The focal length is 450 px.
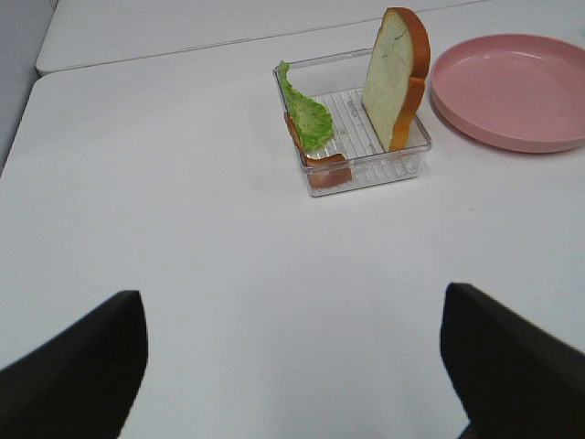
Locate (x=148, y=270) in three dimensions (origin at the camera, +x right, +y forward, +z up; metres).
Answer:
(-0.136, 0.433, -0.068)

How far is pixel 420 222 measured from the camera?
44.6cm

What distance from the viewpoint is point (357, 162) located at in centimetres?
44.6

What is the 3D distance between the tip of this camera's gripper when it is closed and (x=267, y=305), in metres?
0.286

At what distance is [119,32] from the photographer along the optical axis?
74.4 cm

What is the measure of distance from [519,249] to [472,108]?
202 millimetres

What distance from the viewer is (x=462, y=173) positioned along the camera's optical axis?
486mm

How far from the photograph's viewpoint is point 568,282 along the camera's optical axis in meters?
0.393

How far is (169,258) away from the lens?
0.440 meters

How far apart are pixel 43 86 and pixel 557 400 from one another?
730 mm

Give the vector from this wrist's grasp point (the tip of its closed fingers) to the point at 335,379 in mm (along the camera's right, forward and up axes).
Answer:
(34, 232, -108)

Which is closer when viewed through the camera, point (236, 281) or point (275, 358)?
point (275, 358)

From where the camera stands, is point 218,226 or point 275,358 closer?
point 275,358

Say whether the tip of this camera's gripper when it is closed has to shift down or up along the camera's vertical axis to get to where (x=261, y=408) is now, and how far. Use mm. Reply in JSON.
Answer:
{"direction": "down", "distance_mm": 126}

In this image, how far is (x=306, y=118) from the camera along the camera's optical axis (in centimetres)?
54.7

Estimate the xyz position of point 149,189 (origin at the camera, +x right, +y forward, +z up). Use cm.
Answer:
(-15.7, 50.3, 1.1)

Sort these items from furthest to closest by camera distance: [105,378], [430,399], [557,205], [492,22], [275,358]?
[492,22] → [557,205] → [275,358] → [430,399] → [105,378]

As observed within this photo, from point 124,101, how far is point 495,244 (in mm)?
491

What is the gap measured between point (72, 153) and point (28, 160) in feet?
0.170

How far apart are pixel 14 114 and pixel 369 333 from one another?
21.09 inches

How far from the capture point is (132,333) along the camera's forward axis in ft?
0.363

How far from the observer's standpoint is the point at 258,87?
617 mm

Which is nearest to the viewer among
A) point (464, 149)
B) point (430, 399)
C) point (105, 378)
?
point (105, 378)

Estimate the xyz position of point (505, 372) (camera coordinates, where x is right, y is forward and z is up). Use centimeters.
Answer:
(4.3, 9.1, -3.4)

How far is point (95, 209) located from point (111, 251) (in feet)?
0.212

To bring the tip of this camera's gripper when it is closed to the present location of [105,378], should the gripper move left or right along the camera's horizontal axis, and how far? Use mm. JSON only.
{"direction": "left", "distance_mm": 39}

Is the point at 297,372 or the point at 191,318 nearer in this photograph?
the point at 297,372
